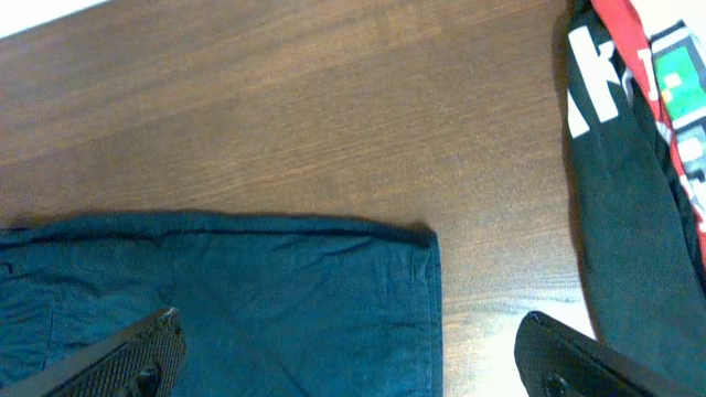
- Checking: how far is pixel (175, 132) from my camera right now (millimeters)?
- It's roughly 386 millimeters from the lens.
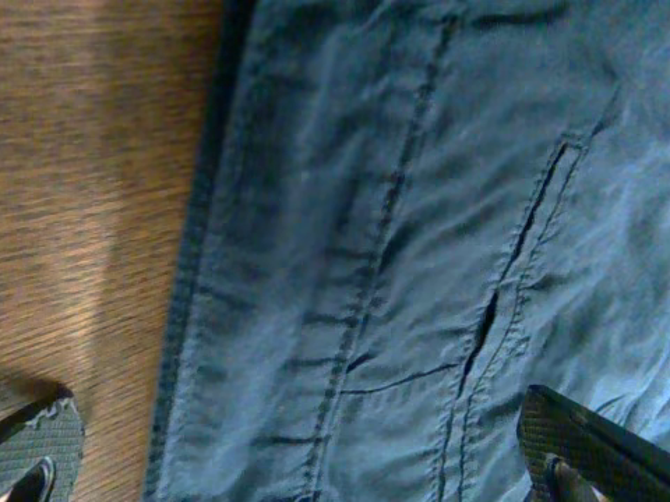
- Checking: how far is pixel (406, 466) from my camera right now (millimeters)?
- It's roughly 176 millimeters from the lens.
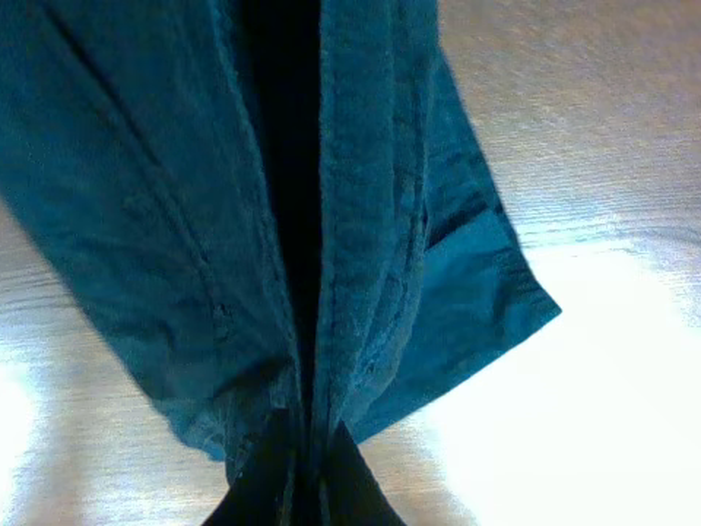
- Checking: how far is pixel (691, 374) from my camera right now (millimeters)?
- It's roughly 360 millimeters from the lens.
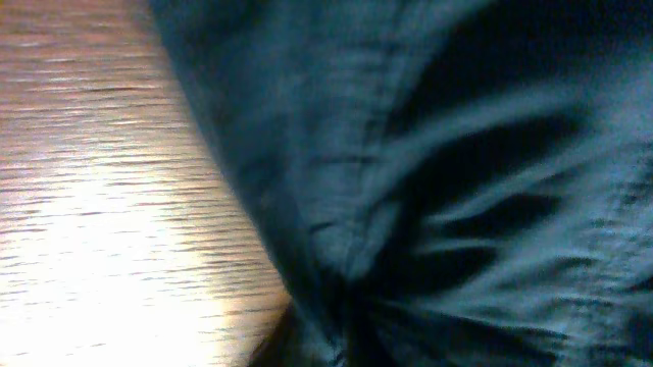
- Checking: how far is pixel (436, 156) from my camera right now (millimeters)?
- It's roughly 80 millimeters from the lens.
